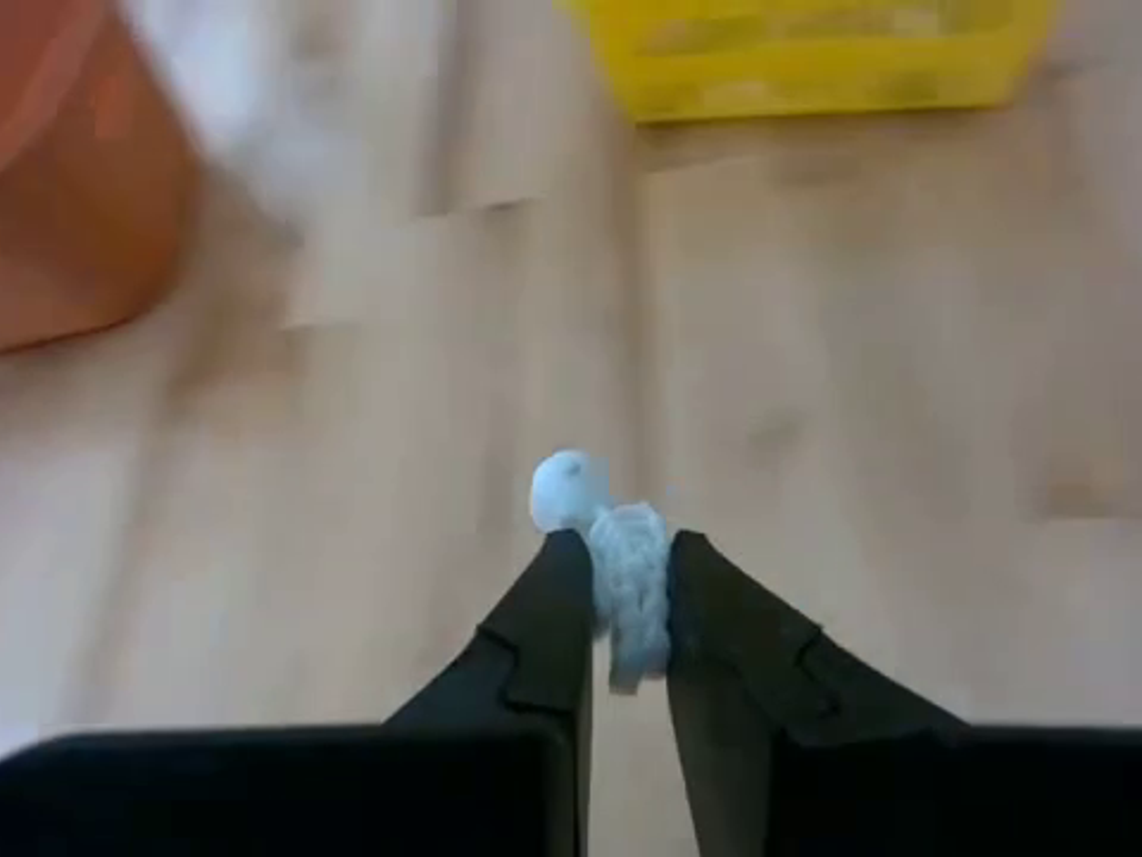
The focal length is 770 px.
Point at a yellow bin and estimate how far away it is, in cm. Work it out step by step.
Pixel: (707, 58)
Opposite edges: (600, 60), (1028, 60)
Apparent size = 1028 - 600 = 428 px
Physical size ~ 13.0 cm
Distance from the camera = focal length * physical size / apparent size = 770 * 13.0 / 428 = 23.4 cm
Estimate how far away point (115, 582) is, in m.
0.24
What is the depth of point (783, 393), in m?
0.21
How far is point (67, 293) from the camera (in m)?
0.28
